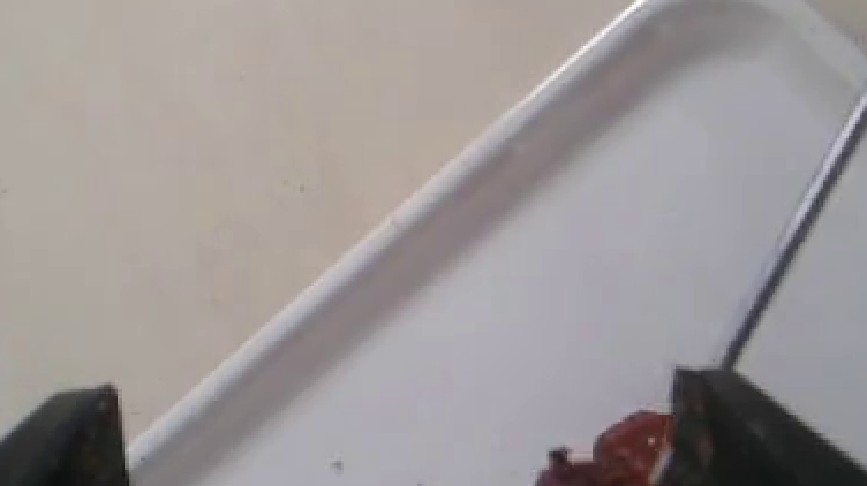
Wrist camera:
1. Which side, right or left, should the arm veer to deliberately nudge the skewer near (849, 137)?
Right
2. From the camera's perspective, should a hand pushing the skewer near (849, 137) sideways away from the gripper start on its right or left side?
Left
